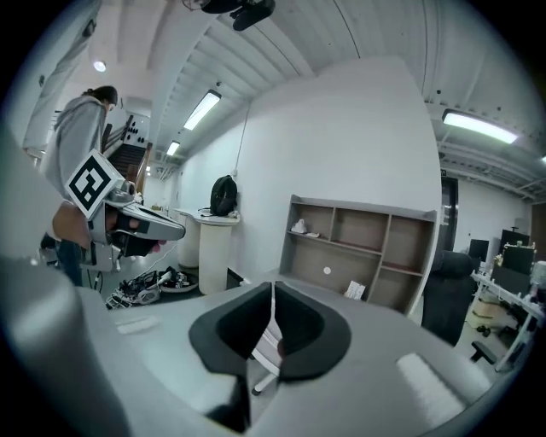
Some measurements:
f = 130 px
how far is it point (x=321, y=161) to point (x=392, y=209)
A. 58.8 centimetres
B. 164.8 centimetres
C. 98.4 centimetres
A.
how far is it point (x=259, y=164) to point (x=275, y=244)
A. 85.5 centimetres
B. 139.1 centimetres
A.
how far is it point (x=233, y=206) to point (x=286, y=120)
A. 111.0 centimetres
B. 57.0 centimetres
A.
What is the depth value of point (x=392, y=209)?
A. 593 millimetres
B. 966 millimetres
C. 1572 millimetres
A.
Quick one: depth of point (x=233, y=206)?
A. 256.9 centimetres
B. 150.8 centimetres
B.
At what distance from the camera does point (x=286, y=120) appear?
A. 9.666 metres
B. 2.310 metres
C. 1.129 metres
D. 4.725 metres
C.
